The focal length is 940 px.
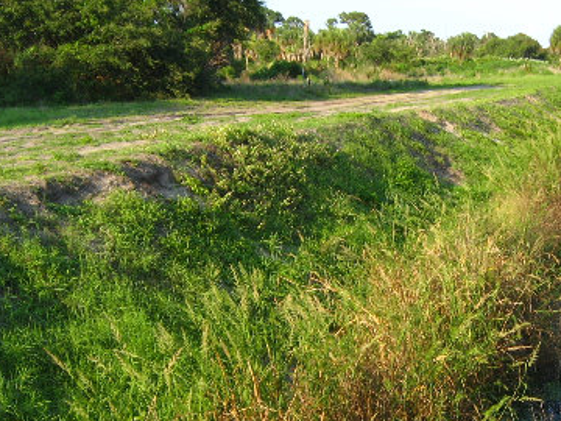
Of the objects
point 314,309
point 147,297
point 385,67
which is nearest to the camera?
point 314,309

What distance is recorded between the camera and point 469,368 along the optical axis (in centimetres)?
657

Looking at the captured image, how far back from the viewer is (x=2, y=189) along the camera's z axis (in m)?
10.6

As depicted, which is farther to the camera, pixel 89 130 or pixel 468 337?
pixel 89 130

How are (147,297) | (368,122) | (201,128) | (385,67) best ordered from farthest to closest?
(385,67) > (368,122) > (201,128) > (147,297)

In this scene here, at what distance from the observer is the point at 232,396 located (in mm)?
5309

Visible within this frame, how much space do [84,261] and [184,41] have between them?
68.7 feet

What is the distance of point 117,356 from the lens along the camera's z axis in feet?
22.7

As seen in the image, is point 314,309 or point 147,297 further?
point 147,297

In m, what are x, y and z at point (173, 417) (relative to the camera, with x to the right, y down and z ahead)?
(-0.60, 1.17, 5.41)

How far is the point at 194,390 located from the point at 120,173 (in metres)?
6.77

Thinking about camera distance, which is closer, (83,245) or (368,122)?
(83,245)

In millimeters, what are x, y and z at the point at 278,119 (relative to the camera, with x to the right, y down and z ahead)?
(-23, -1947, 20586)

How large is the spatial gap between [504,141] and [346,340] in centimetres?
1755

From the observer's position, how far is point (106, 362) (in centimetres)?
767

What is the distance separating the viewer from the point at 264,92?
32926 millimetres

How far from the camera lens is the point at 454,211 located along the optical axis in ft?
42.4

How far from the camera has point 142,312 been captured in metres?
8.73

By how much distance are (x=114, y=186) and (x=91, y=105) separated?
13716 millimetres

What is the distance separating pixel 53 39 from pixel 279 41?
37.6 meters

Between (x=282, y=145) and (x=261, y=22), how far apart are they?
2317cm

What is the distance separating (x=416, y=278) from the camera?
7.50 meters

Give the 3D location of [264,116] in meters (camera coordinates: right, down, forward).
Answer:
(-0.33, -2.06, 21.14)
